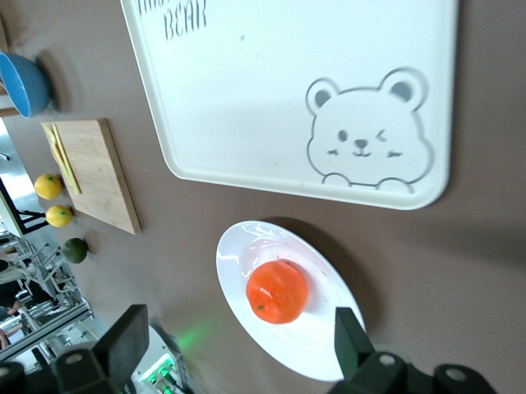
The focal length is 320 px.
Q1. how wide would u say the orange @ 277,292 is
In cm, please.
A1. 7.4 cm

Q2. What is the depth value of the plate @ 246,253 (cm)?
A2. Roughly 42.1 cm from the viewpoint.

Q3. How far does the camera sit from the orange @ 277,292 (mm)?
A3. 352 mm.

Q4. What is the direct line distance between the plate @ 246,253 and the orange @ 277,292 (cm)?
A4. Around 8.5 cm.

